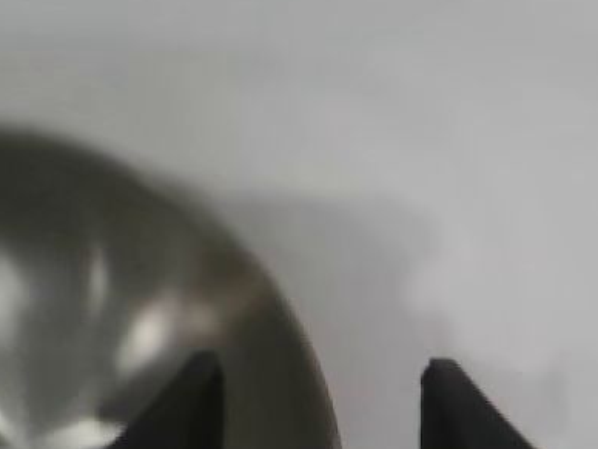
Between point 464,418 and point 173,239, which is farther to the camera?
point 173,239

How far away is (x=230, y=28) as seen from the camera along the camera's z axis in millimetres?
321

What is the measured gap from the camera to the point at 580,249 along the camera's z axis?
301 millimetres

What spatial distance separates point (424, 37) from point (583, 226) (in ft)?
0.320

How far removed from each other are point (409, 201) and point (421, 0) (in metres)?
0.084

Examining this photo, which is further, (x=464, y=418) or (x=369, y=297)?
(x=369, y=297)

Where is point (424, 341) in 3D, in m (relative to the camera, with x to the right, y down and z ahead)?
(0.047, 0.044, 0.297)

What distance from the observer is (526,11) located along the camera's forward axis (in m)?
0.318

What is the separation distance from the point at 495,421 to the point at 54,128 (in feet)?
0.840

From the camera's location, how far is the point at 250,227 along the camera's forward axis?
0.306m

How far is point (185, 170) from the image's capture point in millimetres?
311

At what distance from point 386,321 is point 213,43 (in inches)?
5.15

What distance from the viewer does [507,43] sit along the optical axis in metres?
0.315

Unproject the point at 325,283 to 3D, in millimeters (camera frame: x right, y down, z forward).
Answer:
(10, 22, 302)

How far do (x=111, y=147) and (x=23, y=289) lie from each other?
6.4cm

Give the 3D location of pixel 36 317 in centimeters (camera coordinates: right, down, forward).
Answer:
(-10.0, 3.5, 30.8)

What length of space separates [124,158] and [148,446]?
23.2 centimetres

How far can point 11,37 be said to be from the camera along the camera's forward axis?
0.324 meters

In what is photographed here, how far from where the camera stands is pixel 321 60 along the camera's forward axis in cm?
31.7

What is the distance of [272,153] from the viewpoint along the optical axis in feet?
1.020

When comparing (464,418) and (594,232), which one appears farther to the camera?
(594,232)
